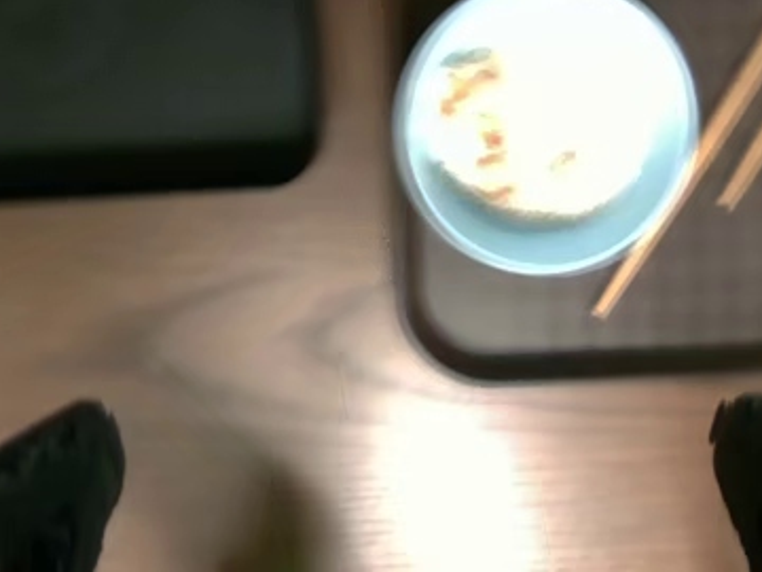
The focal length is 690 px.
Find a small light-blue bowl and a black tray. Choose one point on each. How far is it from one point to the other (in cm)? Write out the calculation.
Small light-blue bowl: pixel (547, 123), depth: about 31.0 cm
Black tray: pixel (5, 1), depth: about 30.5 cm
Gap across the image: about 24.9 cm
Depth gap = 31.0 - 30.5 = 0.5 cm
Distance = sqrt(gap across the image^2 + depth gap^2) = sqrt(24.9^2 + 0.5^2) = 24.9 cm
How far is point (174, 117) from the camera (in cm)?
31.5
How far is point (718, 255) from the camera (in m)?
0.34
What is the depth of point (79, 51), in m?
0.31
